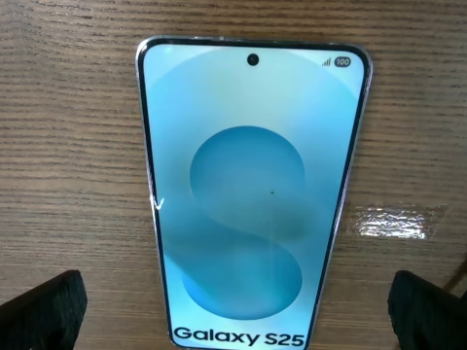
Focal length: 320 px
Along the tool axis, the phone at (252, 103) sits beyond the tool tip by 0.029 meters.
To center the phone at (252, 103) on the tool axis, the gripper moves 0.005 meters to the right and 0.049 meters up.
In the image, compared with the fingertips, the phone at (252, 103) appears higher.
